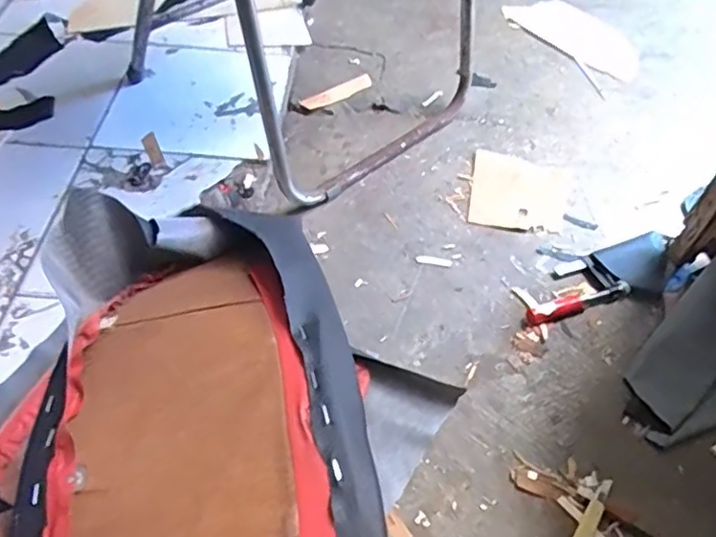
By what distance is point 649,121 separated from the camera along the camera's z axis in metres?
1.093

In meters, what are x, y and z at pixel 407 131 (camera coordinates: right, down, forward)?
(0.085, -0.235, 1.067)

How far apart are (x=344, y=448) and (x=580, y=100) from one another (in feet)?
3.272

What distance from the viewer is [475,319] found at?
83.7 centimetres

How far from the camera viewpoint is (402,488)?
0.695m

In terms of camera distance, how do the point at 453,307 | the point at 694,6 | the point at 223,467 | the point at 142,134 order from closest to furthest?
the point at 223,467
the point at 453,307
the point at 142,134
the point at 694,6

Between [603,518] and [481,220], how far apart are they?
1.467 ft

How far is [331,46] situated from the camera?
123.5cm

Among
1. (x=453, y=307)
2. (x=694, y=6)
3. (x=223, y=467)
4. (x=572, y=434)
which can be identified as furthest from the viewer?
(x=694, y=6)

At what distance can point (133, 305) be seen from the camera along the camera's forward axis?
1.340ft

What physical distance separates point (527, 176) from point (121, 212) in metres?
0.734

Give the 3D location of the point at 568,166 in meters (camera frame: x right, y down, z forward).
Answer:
(0.347, -0.169, 1.025)

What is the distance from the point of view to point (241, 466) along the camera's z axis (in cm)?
30.1

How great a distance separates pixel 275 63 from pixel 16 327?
2.124ft

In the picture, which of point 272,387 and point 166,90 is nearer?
point 272,387

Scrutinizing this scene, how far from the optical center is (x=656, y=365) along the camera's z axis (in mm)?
776

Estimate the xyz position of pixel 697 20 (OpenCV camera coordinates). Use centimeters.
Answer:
(71.2, -52.1, 130.2)

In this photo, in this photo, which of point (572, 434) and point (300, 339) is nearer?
point (300, 339)

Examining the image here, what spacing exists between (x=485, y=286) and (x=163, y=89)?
2.202 ft

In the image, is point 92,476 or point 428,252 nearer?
point 92,476

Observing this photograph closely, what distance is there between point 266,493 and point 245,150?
793mm

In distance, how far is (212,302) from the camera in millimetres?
390

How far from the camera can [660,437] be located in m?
0.726
